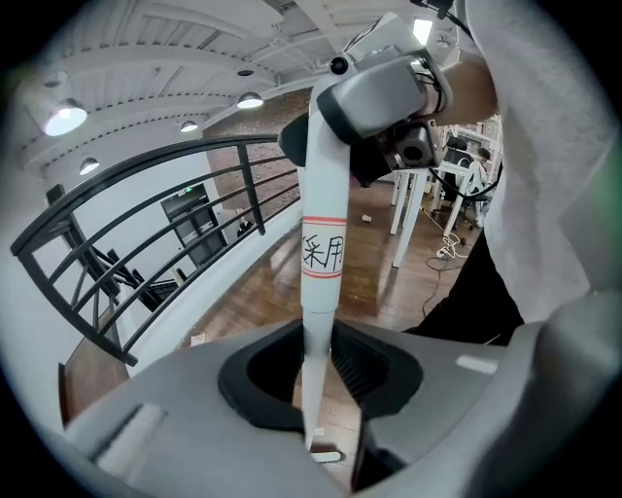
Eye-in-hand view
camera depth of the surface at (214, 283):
0.91 m.
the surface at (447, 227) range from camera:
1.31 m.
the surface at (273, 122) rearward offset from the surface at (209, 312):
2.46 m.
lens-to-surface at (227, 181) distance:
5.24 m.
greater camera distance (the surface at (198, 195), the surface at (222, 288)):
The surface at (198, 195).
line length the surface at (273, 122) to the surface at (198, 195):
4.40 m.
